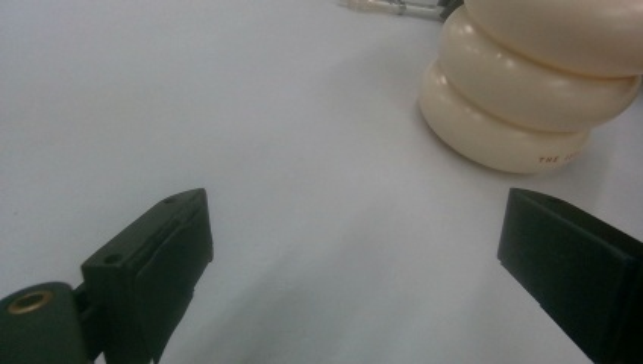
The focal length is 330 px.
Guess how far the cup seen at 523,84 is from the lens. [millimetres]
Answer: 152 millimetres
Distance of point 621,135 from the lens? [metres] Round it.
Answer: 0.24 metres
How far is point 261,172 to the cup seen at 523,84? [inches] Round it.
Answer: 5 inches
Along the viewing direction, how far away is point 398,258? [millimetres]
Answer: 151 millimetres
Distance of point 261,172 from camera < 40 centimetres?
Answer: yes
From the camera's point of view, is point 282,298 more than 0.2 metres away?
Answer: no
